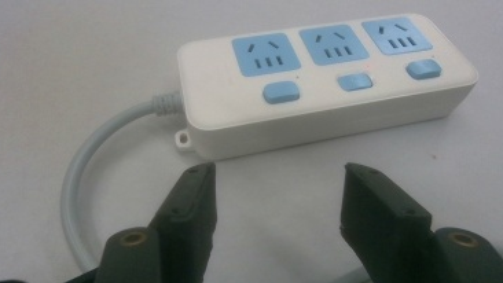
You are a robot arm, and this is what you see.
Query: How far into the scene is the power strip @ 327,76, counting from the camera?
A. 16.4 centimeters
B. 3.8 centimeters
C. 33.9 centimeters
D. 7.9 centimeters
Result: A.
